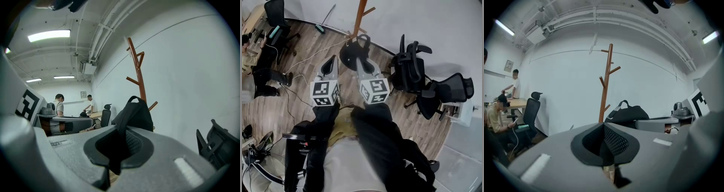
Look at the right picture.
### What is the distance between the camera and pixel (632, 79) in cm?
92.4

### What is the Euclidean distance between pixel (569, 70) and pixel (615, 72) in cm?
85.2

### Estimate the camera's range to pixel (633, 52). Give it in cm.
94.6

